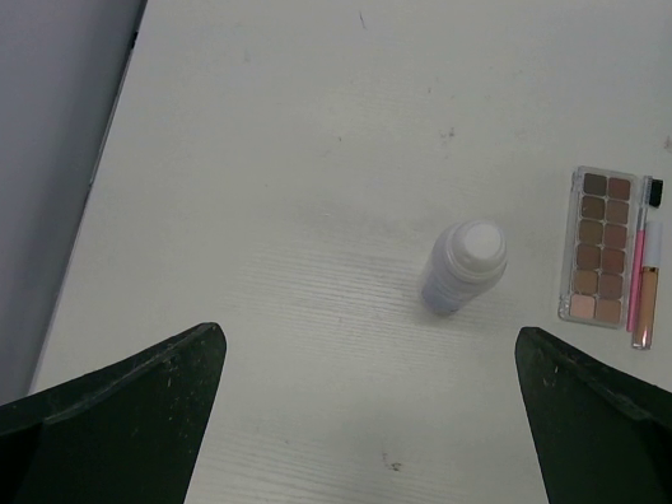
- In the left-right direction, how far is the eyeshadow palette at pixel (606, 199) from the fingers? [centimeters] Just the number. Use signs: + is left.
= -18.7
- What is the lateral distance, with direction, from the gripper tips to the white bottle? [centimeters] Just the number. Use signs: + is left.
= -4.5
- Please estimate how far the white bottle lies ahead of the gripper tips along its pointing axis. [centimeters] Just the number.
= 8.5
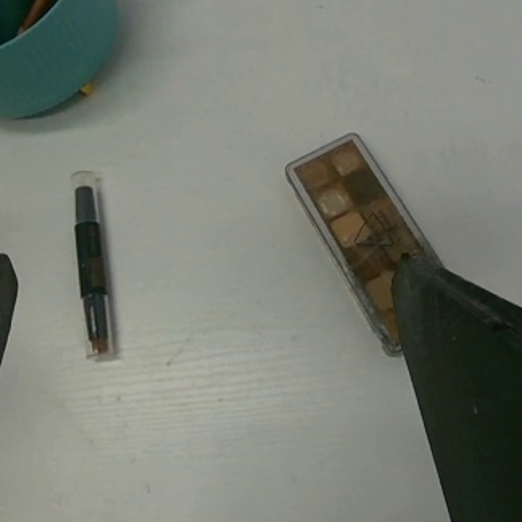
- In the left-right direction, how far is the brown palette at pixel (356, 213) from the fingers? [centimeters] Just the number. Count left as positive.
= -9.4
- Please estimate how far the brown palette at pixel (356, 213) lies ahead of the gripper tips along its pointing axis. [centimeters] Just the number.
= 15.4
